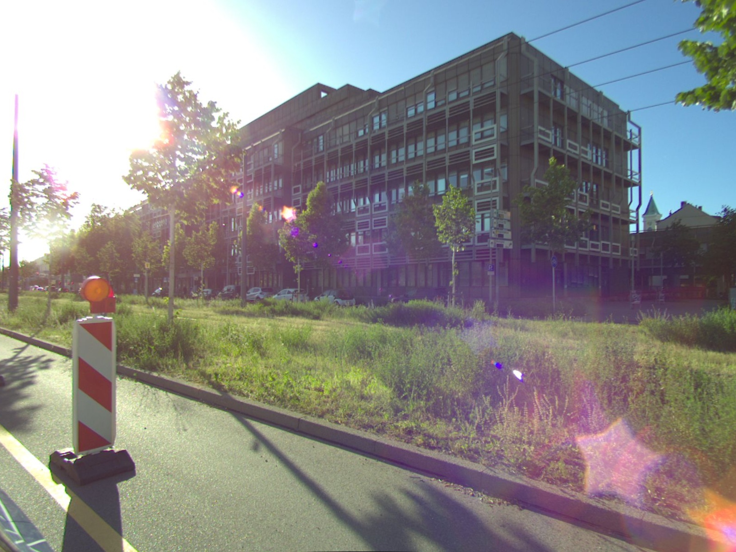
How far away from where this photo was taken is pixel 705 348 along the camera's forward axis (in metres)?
10.7

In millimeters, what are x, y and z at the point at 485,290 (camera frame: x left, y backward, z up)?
(-9665, -37718, -1133)

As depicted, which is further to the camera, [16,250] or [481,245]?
[481,245]

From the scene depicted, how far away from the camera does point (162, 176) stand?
977cm

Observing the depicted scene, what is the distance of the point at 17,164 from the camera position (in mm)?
20484

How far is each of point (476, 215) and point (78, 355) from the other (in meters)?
14.7

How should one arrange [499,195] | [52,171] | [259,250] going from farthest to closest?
[259,250] > [499,195] > [52,171]

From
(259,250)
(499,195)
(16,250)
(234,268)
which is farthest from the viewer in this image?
(234,268)

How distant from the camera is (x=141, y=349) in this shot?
8.46m

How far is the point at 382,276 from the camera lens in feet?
155

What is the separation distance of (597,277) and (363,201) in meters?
24.9

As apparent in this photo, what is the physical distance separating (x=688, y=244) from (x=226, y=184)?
52.8 metres

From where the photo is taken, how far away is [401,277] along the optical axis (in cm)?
4541

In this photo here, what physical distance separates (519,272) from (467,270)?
925cm

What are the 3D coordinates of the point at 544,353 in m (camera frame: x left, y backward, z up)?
(-2.66, -6.95, -1.13)

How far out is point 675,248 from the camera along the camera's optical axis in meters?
49.1

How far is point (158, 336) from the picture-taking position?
8.92 meters

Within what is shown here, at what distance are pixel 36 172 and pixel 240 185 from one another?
10.5 metres

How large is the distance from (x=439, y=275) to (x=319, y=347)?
32773 millimetres

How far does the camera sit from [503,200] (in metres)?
35.8

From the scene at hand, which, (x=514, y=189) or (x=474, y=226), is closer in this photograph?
(x=474, y=226)

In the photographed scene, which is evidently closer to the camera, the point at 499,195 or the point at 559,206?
the point at 559,206

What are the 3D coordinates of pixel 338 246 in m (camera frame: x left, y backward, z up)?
(2.65, -42.02, 2.63)
